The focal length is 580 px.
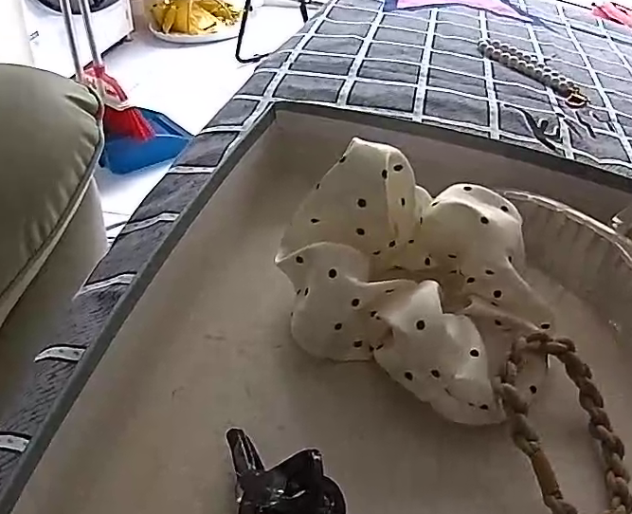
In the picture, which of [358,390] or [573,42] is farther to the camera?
[573,42]

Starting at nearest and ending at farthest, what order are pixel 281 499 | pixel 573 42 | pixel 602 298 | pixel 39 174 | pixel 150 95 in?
pixel 281 499 → pixel 602 298 → pixel 39 174 → pixel 573 42 → pixel 150 95

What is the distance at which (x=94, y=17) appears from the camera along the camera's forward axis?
167.2cm

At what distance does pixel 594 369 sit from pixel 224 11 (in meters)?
2.035

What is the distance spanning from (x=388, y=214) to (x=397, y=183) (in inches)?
0.42

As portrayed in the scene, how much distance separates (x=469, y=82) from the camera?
365 mm

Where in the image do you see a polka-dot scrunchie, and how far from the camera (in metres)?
(389, 279), 0.180 metres

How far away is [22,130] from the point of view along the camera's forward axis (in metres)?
0.440

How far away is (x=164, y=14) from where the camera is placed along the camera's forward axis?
1.954 m

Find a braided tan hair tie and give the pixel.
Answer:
[569,440]

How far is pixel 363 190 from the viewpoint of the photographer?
0.181 metres

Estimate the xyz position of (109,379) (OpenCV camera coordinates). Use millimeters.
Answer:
(-58, 33, 155)

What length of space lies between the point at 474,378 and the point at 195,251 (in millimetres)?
101

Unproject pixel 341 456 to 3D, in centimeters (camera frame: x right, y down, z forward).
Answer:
(0.7, 5.6, 15.9)

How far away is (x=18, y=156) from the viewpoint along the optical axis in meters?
0.428

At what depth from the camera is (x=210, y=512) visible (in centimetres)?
14.6

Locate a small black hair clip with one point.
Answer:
(285, 483)

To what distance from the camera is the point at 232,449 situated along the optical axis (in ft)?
0.499

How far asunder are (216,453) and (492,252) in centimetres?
10.3

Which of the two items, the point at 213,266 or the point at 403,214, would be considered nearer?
the point at 403,214
